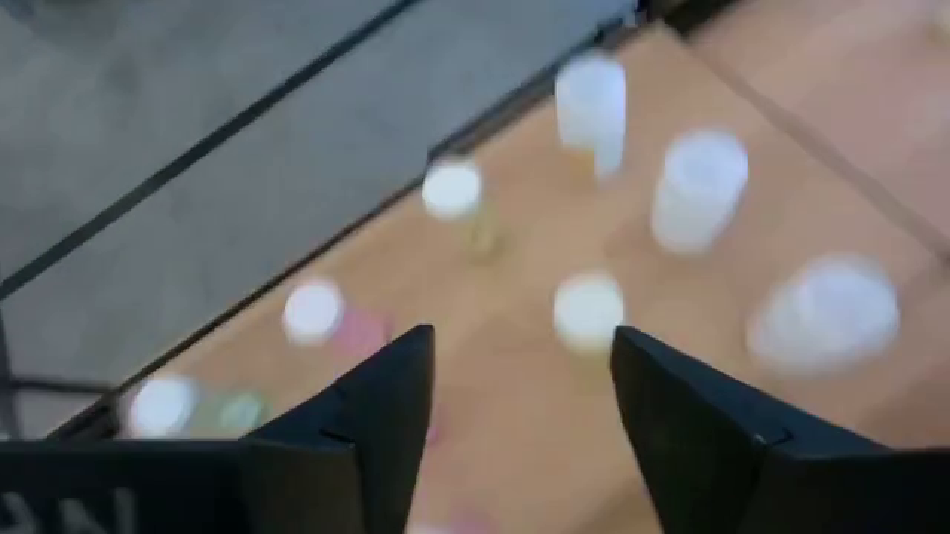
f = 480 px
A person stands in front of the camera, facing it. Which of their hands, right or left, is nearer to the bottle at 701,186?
left

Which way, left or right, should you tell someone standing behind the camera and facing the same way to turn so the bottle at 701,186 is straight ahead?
right

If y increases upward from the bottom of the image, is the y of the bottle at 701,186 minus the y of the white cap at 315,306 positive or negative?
positive

